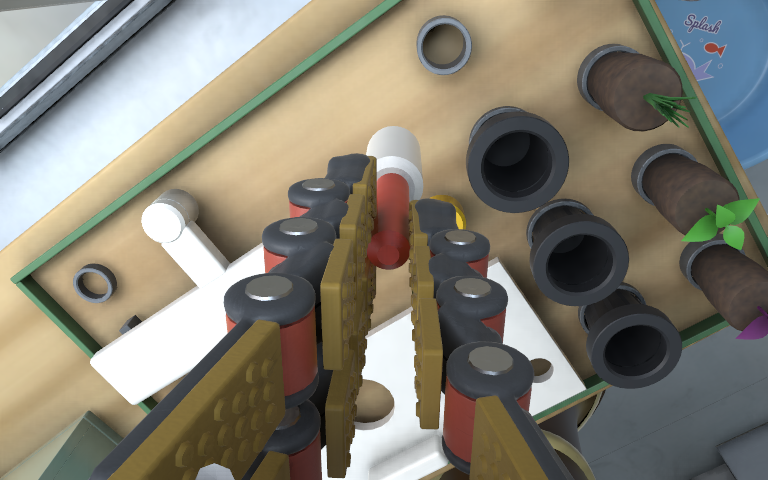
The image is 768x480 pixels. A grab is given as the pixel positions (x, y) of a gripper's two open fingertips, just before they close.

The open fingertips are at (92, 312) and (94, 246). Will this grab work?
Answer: Yes

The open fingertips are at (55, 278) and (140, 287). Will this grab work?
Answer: Yes

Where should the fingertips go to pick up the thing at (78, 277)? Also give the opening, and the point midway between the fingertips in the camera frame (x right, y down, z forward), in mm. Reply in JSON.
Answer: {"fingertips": [[57, 283], [139, 281]], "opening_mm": 56, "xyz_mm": [-189, 28, 414]}

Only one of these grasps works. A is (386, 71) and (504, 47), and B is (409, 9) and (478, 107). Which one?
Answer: A

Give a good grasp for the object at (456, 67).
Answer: [[401, 64], [485, 22]]

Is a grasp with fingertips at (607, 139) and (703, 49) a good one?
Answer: Yes

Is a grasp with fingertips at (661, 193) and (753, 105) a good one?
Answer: No

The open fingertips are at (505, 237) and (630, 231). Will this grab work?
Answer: Yes

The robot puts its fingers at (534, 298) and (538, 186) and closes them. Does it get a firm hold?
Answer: No

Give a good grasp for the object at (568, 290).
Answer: [[493, 233], [637, 260]]

